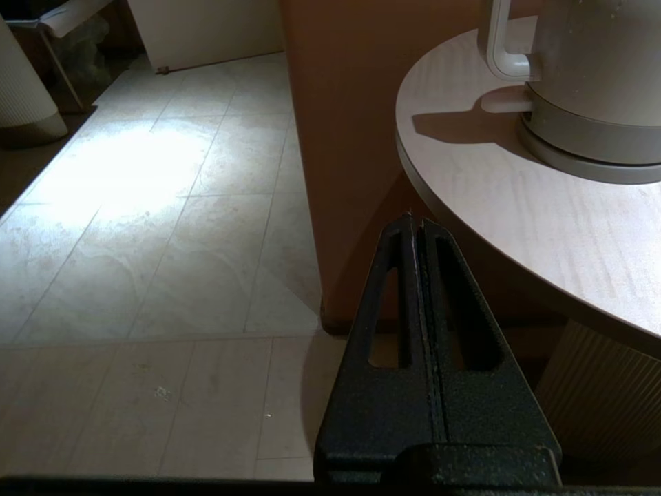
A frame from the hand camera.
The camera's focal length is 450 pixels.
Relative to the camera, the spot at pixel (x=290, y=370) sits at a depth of 1.048 m.
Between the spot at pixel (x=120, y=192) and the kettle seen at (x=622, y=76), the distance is 1.612 m.
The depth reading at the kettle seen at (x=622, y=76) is 0.272 m.
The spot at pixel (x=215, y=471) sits 0.921 m from the camera.
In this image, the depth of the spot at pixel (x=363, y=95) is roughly 0.700 m.
